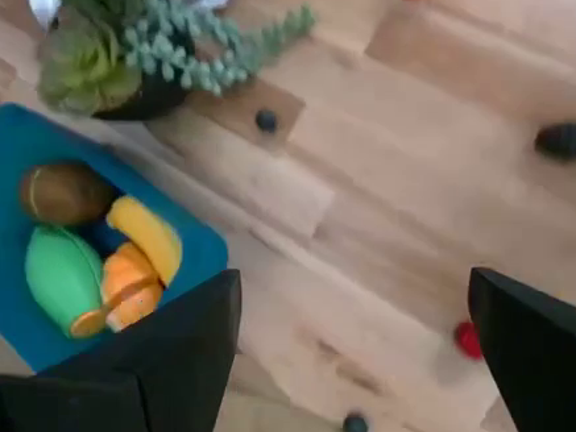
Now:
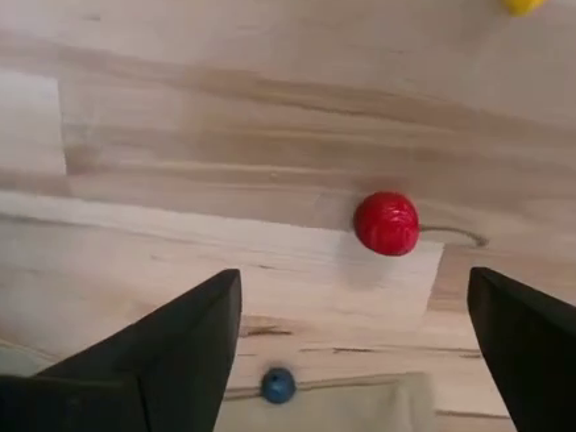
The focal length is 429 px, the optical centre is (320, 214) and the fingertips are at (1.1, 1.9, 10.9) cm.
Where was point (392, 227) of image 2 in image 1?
[476, 340]
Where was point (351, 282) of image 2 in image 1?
[437, 375]
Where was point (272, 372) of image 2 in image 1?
[355, 416]
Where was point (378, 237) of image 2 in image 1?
[465, 345]
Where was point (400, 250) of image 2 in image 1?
[476, 358]
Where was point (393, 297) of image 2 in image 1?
[460, 401]
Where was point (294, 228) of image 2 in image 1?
[416, 322]
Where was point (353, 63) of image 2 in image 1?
[488, 244]
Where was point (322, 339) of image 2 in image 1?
[400, 410]
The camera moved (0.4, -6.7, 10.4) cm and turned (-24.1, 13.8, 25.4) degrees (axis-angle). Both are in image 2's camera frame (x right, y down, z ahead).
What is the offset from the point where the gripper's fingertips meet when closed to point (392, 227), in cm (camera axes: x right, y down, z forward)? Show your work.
In image 1: (476, 340)
Lens distortion: small
Without the rotation = (476, 340) rotated by (24.1, -13.8, -25.4) degrees = (365, 107)
Shift in y = 107 - 227 = -120 px
Pixels from centre = 107 - 214 = -107 px
Depth = (focal length * move down - pixels from centre * move ahead) / shift = (429 * (-6.7) - (-107) * 10.4) / (-120) = (-2874.3 - (-1112.8)) / (-120) = -1761.5 / (-120) = 14.7 cm
Right of the camera = (x - centre x) * depth / focal length = (392 - 320) * 14.7 / 429 = 2.5 cm
Down from the camera = (y - centre y) * depth / focal length = (227 - 214) * 14.7 / 429 = 0.4 cm
From the fingertips = (right, down, depth) - fingertips = (2.5, 0.4, 14.7) - (1.1, 1.9, 10.9) = (1.4, -1.5, 3.8) cm
Between the fingers? no
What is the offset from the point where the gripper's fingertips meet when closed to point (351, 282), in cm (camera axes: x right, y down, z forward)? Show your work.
In image 1: (437, 375)
Lens distortion: small
Without the rotation = (437, 375) rotated by (24.1, -13.8, -25.4) degrees = (344, 152)
Shift in y = 152 - 282 = -130 px
Pixels from centre = 152 - 214 = -62 px
Depth = (focal length * move down - pixels from centre * move ahead) / shift = (429 * (-6.7) - (-62) * 10.4) / (-130) = (-2874.3 - (-644.8)) / (-130) = -2229.5 / (-130) = 17.1 cm
Right of the camera = (x - centre x) * depth / focal length = (351 - 320) * 17.1 / 429 = 1.2 cm
Down from the camera = (y - centre y) * depth / focal length = (282 - 214) * 17.1 / 429 = 2.7 cm
From the fingertips = (right, down, depth) - fingertips = (1.2, 2.7, 17.1) - (1.1, 1.9, 10.9) = (0.1, 0.8, 6.2) cm
Between the fingers? no
